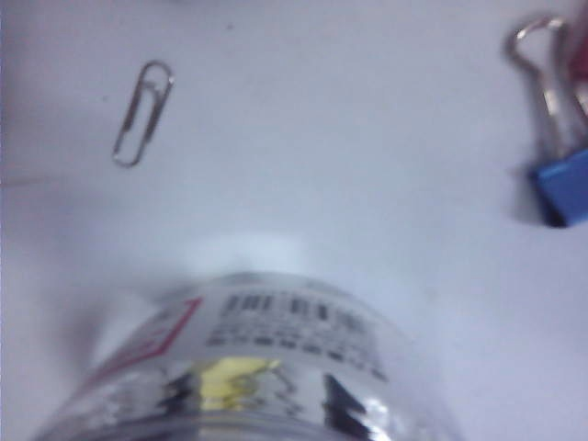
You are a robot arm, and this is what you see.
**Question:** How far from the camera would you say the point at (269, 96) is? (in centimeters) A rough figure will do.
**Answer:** 10 cm

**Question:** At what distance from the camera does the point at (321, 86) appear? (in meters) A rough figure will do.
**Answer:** 0.10 m

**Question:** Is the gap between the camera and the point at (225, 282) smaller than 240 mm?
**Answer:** yes

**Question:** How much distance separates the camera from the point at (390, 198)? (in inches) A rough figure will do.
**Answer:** 4 in

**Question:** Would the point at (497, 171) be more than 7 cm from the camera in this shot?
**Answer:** yes

